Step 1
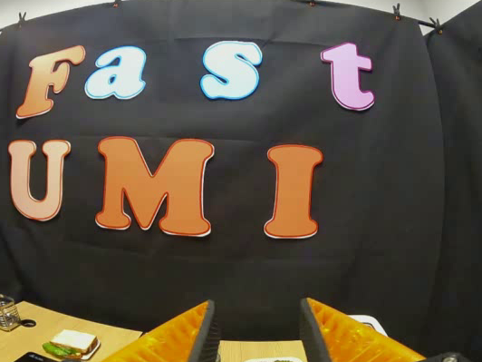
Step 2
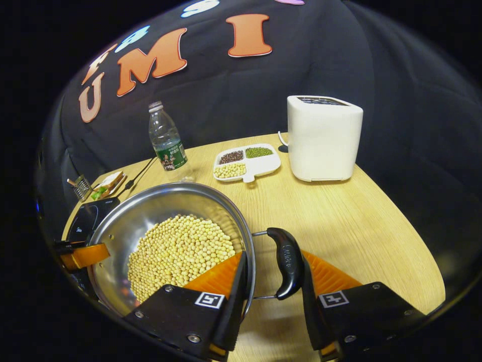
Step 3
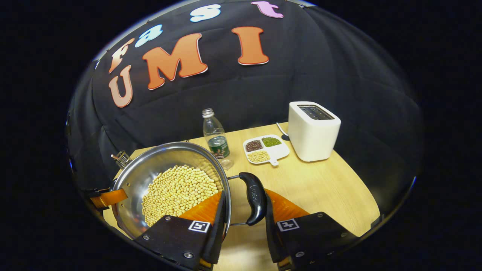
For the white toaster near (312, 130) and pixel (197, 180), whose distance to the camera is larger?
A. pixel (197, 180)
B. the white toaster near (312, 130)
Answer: B
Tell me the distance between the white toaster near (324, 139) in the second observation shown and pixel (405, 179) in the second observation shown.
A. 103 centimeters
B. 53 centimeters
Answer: B
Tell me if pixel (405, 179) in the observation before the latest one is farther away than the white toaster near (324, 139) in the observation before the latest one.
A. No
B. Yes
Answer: B
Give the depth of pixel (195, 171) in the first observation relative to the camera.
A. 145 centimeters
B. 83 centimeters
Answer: B
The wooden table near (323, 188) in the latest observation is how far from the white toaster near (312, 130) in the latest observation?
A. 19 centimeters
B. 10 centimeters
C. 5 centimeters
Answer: A
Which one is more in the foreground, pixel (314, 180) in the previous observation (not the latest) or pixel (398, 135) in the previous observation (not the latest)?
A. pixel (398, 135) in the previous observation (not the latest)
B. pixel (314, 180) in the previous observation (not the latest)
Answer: B
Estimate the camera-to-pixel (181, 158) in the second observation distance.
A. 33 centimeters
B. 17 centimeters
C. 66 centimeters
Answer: A
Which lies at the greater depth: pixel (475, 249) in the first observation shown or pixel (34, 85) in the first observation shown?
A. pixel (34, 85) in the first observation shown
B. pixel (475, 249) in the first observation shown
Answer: A
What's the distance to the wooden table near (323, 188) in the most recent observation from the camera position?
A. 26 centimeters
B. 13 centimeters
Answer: A
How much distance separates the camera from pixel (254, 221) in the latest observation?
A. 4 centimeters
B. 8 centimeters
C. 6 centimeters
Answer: B
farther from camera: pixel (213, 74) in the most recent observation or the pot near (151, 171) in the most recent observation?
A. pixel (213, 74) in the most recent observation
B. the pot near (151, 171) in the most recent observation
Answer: A
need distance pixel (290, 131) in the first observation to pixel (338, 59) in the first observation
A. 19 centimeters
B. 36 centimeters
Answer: B
